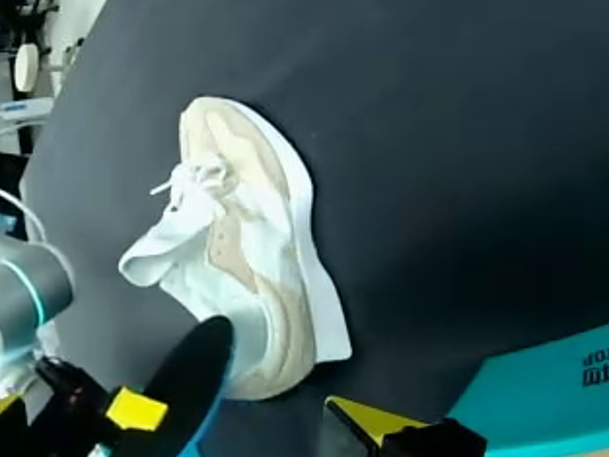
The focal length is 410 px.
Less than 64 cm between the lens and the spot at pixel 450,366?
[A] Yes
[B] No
A

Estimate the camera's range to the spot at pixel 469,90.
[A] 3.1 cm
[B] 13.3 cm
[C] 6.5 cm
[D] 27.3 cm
D

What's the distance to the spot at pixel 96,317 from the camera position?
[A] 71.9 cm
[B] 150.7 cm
A

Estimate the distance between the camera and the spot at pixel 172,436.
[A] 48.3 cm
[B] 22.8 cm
B

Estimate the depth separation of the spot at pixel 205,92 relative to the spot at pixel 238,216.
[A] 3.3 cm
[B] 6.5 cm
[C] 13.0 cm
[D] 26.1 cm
C

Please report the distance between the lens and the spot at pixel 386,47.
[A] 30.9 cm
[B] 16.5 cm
A

